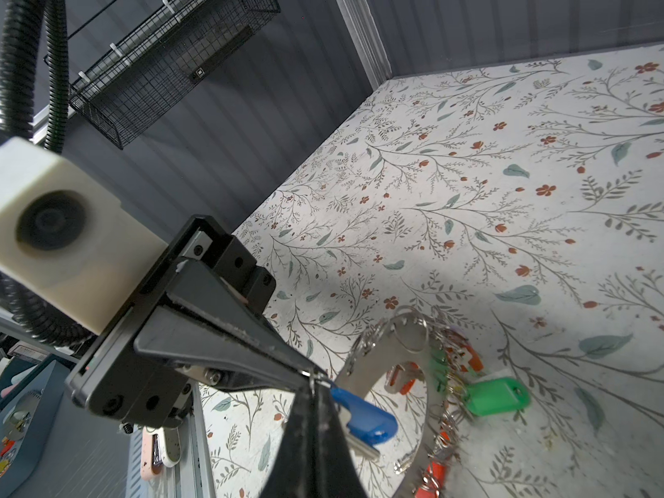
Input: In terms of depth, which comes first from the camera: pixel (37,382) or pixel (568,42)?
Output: pixel (568,42)
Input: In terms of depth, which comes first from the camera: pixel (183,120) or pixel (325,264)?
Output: pixel (325,264)
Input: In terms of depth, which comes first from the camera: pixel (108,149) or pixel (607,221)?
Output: pixel (607,221)
